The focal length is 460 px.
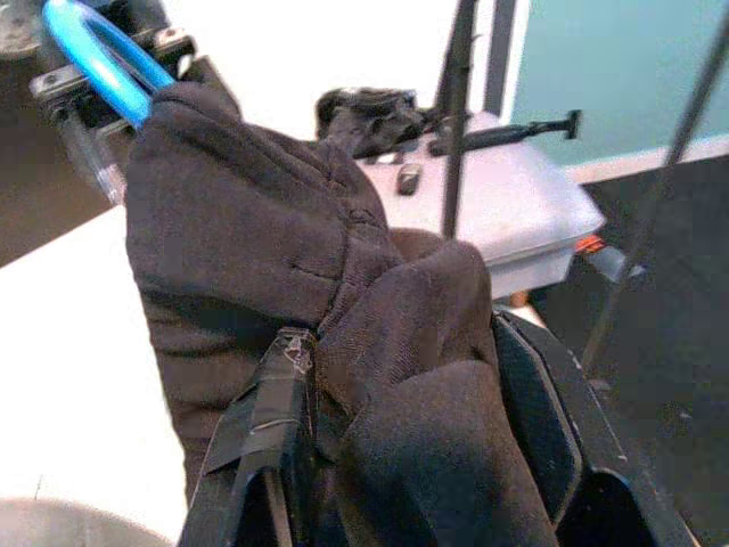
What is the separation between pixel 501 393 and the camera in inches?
3.48

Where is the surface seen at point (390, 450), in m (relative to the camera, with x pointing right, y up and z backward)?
(0.003, -0.030, -0.073)

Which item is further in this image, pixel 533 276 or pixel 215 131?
pixel 533 276

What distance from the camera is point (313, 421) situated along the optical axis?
0.087 m

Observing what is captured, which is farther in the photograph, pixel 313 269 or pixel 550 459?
pixel 313 269

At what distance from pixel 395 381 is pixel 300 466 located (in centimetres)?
2.6

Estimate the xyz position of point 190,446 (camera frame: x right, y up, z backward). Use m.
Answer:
(-0.048, -0.048, -0.120)

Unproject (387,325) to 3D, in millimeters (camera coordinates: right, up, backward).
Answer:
(4, -12, -92)

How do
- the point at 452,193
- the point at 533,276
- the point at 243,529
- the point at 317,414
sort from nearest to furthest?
the point at 243,529, the point at 317,414, the point at 452,193, the point at 533,276

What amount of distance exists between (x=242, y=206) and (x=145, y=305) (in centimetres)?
3.4

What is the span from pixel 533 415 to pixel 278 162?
0.077 meters

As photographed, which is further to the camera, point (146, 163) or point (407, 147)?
point (407, 147)

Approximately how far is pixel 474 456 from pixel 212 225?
7.1 centimetres

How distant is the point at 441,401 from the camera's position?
2.90 inches

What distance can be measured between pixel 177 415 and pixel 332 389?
0.169 feet

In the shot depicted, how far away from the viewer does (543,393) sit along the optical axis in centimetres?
7.6

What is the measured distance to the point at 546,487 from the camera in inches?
2.76

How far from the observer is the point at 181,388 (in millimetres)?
114

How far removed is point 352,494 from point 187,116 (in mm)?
82

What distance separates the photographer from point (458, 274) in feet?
0.324

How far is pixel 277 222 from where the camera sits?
10.5 cm

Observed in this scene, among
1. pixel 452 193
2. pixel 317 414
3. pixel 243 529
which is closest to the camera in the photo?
pixel 243 529

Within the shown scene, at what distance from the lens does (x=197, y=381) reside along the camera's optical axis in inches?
4.42
